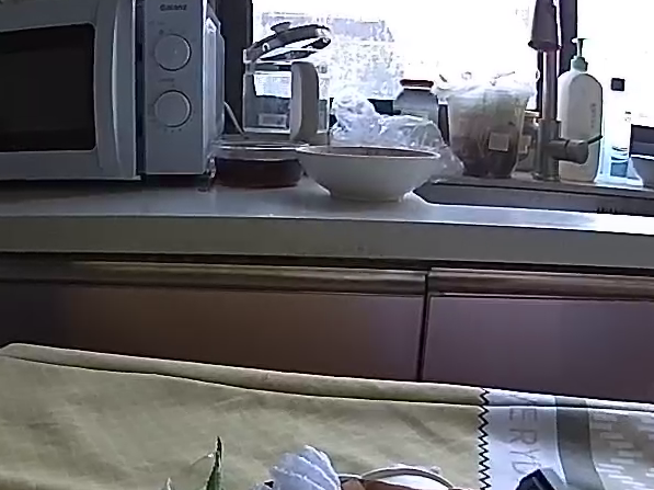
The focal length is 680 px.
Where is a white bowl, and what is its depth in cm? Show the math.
Pixel: (367, 171)
Edges: (304, 173), (430, 176)
Size in pixels = sqrt((430 - 304)^2 + (176 - 173)^2) = 126 px
Real size ≈ 15.4 cm
Depth = focal length * real size / size in pixels = 680 * 15.4 / 126 = 83.1 cm
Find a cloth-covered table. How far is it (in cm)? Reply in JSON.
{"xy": [53, 414], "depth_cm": 42.2}
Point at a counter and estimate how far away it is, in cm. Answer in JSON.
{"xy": [340, 228], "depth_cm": 67.0}
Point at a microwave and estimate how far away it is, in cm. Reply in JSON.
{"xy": [53, 88], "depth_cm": 82.4}
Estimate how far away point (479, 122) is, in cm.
106.3
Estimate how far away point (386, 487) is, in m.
0.205
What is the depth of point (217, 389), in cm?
46.1
